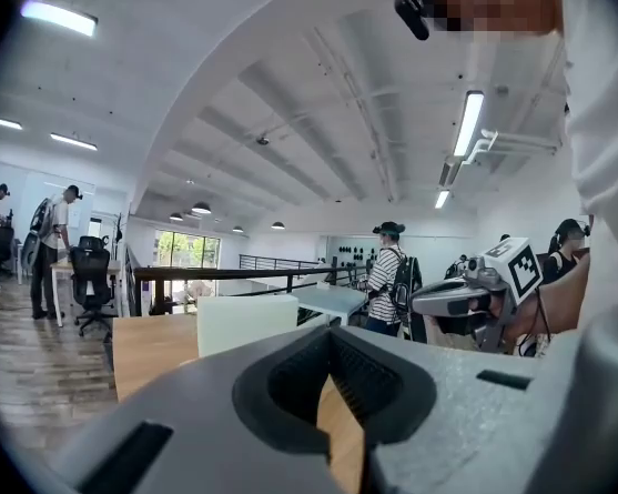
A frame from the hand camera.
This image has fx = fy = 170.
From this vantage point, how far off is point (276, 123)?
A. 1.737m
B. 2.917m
B
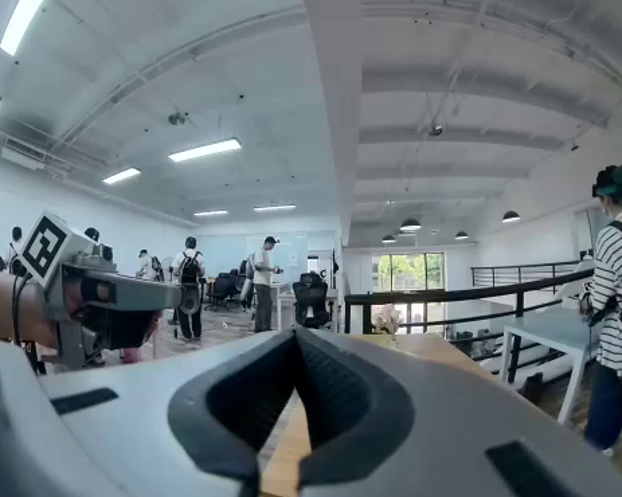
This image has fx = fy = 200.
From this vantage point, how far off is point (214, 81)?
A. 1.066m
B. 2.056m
B
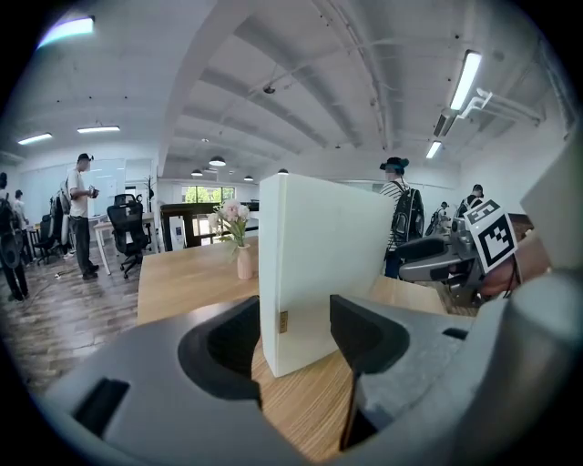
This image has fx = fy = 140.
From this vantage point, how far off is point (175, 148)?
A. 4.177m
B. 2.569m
A
